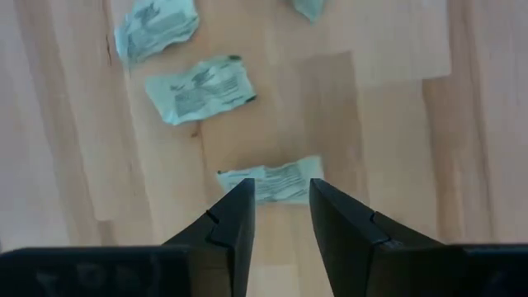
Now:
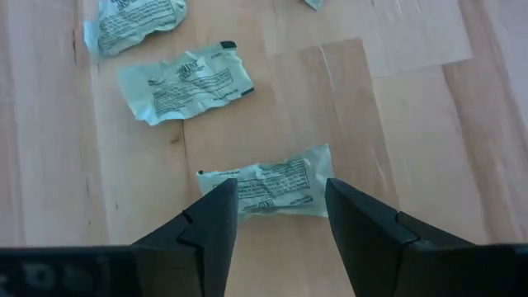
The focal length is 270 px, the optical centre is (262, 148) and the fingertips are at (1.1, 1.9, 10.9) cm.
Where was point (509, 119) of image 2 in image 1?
[473, 133]
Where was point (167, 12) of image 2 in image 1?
[181, 25]
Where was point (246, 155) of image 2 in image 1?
[249, 151]
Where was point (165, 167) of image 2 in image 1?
[187, 159]
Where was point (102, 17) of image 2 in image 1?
[129, 31]
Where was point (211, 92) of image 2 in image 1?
[221, 97]
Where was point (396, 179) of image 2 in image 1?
[369, 177]
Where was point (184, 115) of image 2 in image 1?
[200, 116]
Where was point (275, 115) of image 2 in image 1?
[273, 119]
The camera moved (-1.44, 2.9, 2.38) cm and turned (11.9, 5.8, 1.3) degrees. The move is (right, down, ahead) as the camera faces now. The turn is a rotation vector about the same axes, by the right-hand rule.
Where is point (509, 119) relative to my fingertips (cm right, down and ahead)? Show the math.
Same point in image 1: (473, 133)
Lens distortion: small
Corrected for the turn = (473, 133) rotated by (-11.9, -5.8, -1.3) degrees = (434, 184)
Disparity in x = 434 - 509 = -75 px
Pixels from centre = 434 - 262 = 172 px
Depth = (focal length × move right - pixels from centre × move ahead) / disparity = (270 × (-1.44) - 172 × 2.38) / (-75) = (-388.8 - 409.36) / (-75) = -798.16 / (-75) = 10.6 cm
Right of the camera = (x - centre x) × depth / focal length = (509 - 262) × 10.6 / 270 = 9.7 cm
Down from the camera = (y - centre y) × depth / focal length = (119 - 148) × 10.6 / 270 = -1.1 cm
From the fingertips = (right, down, depth) - fingertips = (9.7, -1.1, 10.6) - (1.1, 1.9, 10.9) = (8.6, -3.0, -0.3) cm
Would closing now pinch that exact spot? no
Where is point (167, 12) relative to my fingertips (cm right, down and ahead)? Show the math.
Same point in image 1: (181, 25)
Lens distortion: small
Corrected for the turn = (181, 25) rotated by (-11.9, -5.8, -1.3) degrees = (155, 87)
Disparity in y = 87 - 12 = 75 px
Pixels from centre = 87 - 148 = -61 px
Depth = (focal length × move down - pixels from centre × move ahead) / disparity = (270 × 2.9 - (-61) × 2.38) / 75 = (783 - (-145.18)) / 75 = 928.18 / 75 = 12.4 cm
Right of the camera = (x - centre x) × depth / focal length = (167 - 262) × 12.4 / 270 = -4.4 cm
Down from the camera = (y - centre y) × depth / focal length = (12 - 148) × 12.4 / 270 = -6.2 cm
From the fingertips = (right, down, depth) - fingertips = (-4.4, -6.2, 12.4) - (1.1, 1.9, 10.9) = (-5.5, -8.1, 1.5) cm
Would closing now pinch that exact spot? no
